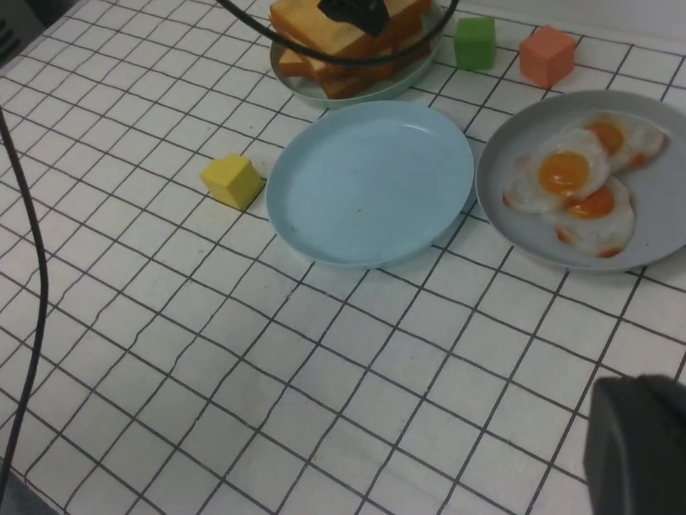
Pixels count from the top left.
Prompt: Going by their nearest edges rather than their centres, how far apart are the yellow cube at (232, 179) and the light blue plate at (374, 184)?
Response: 0.6 in

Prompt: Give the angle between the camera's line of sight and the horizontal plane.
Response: 52 deg

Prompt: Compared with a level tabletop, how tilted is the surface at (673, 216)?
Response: 6 deg

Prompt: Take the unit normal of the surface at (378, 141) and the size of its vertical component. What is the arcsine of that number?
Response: 88 deg

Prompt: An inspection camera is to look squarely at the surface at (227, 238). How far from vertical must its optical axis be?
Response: 0 deg

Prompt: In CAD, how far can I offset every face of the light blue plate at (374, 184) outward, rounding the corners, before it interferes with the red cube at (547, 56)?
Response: 3.7 in

